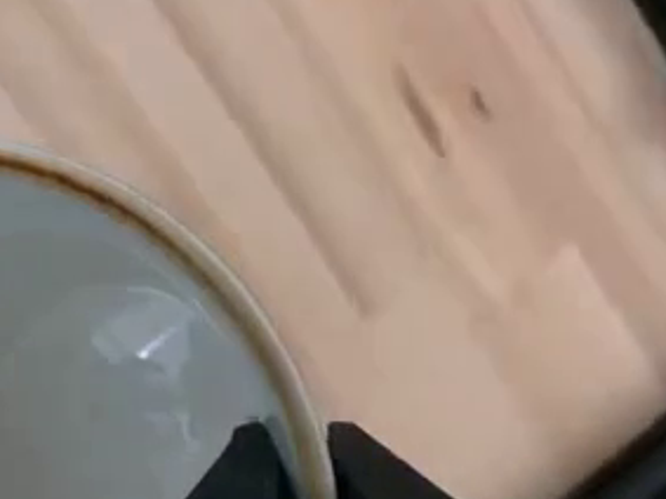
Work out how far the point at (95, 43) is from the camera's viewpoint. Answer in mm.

239 millimetres

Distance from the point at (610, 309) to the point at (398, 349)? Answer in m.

0.081 metres

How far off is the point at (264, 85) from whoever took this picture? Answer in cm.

25.4 centimetres

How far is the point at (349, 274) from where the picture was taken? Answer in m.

0.261 metres

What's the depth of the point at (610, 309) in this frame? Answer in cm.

28.9 centimetres

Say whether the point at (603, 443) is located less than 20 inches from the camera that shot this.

yes

